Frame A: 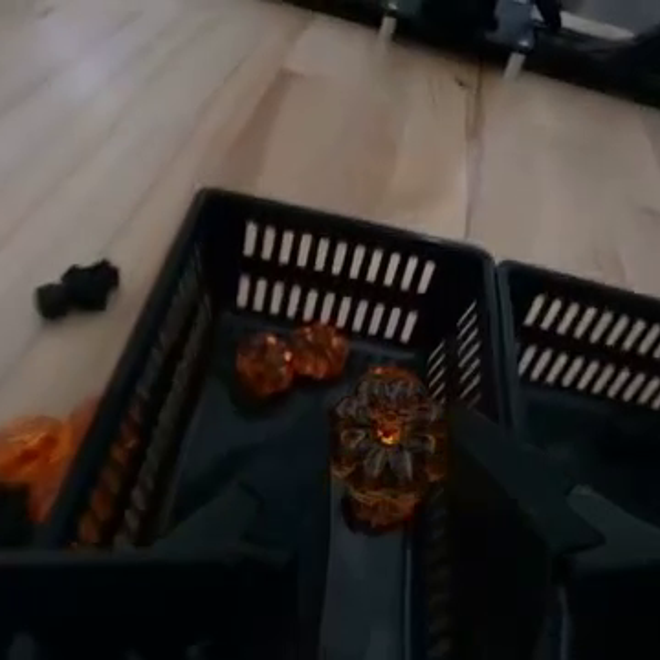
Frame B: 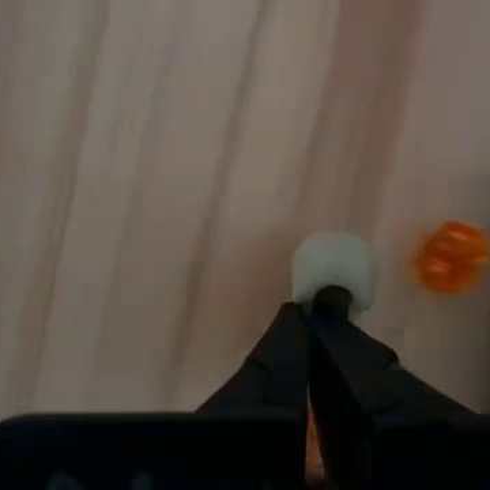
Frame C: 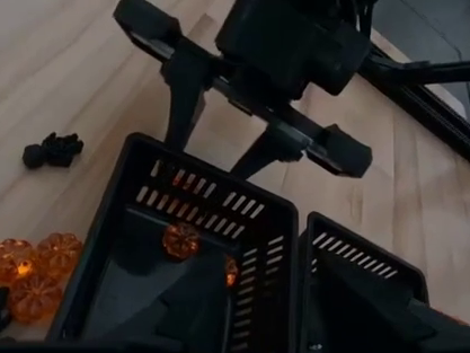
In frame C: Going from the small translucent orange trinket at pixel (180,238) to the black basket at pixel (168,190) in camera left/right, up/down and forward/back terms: 0.2 in left, 1.2 in up and 0.4 in back.
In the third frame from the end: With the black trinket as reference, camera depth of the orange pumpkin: closer.
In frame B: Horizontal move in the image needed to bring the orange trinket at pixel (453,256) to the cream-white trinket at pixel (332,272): left.
